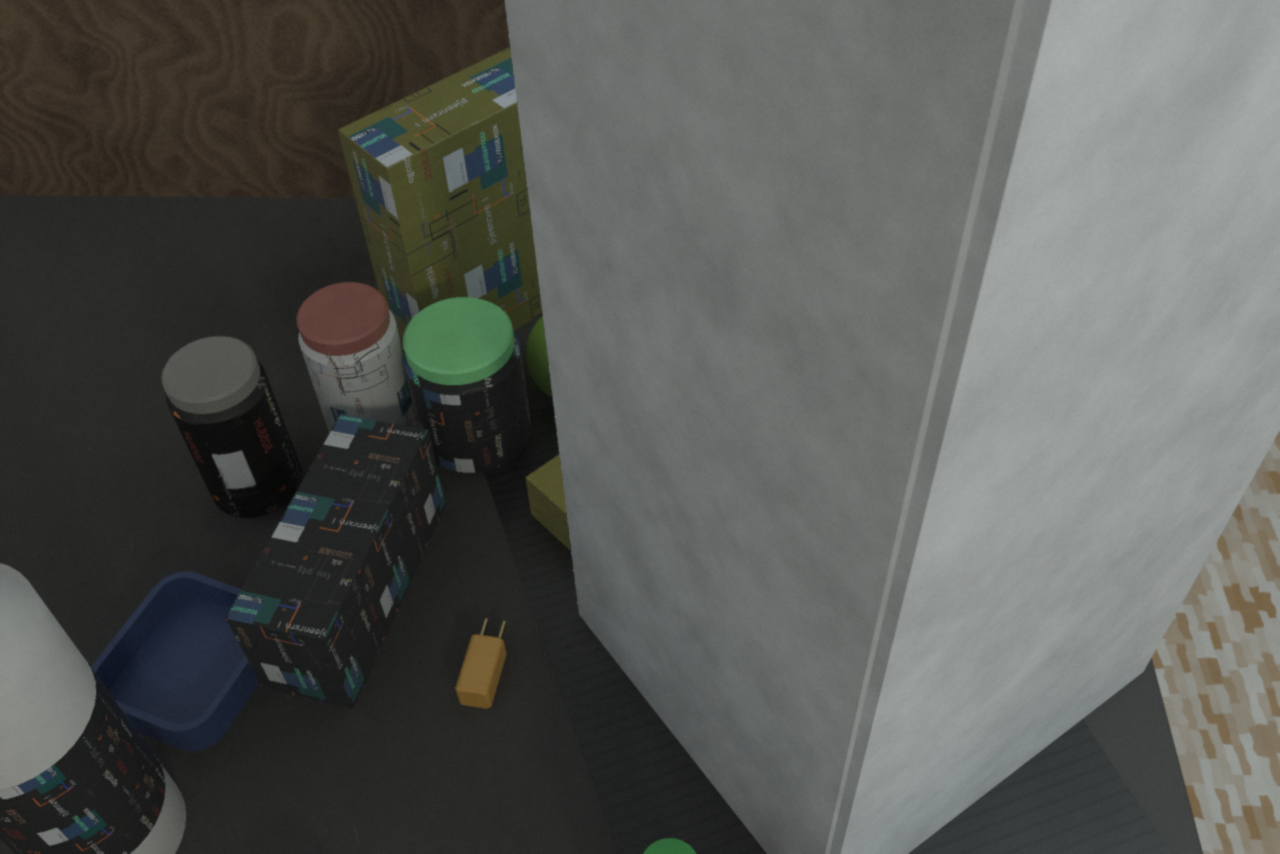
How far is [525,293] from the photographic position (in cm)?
102.0

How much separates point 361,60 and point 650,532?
60.7cm

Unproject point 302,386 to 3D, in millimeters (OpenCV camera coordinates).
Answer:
(-280, -34, 1002)

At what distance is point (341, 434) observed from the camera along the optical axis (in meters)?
0.848

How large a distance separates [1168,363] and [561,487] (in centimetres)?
48.3

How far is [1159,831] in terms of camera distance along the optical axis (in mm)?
735

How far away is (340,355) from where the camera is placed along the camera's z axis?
84.6 cm

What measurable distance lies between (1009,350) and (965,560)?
121 millimetres

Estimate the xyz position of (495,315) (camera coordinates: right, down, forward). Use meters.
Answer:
(-0.106, -0.082, 0.885)

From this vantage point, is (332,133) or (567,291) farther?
(332,133)

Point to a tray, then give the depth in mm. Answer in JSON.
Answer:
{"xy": [179, 663], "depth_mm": 828}

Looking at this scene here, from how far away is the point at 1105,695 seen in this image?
0.781m

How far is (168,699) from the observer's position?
0.810 meters

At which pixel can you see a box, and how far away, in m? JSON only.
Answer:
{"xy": [447, 195], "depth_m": 0.896}

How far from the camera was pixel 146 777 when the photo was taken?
0.700 meters

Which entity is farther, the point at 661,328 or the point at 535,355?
the point at 535,355

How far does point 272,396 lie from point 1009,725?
0.539 m

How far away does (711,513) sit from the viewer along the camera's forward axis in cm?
56.1
